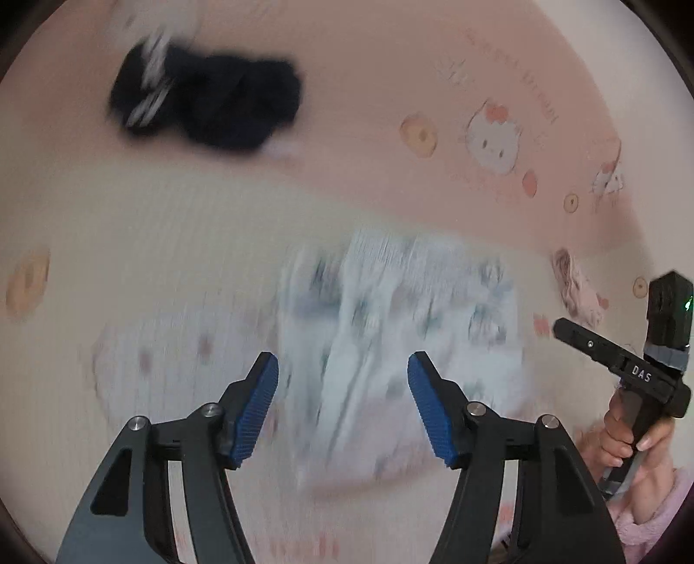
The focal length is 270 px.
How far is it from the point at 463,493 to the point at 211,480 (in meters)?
0.061

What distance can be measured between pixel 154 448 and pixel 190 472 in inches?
0.90

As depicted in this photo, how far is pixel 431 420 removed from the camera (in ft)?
0.278

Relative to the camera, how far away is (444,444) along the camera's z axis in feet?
0.230

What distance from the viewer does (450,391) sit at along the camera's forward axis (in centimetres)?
8.8

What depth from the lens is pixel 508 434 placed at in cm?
6.5

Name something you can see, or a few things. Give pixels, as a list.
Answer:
- pink cartoon-cat blanket (477,87)
- small folded pink cloth (577,286)
- cream sheet (130,226)
- dark navy garment (208,104)
- white garment (391,304)

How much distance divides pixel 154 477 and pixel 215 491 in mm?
28

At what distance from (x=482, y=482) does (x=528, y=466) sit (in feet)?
0.081

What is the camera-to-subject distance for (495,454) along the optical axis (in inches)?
2.18

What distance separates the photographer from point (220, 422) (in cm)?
7.1

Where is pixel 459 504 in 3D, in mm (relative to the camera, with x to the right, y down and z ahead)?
(26, 49, 43)

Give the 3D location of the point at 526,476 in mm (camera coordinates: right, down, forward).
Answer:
(56, 58, 53)

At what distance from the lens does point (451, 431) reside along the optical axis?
0.070 m

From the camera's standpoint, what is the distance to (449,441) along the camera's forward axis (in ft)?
0.220
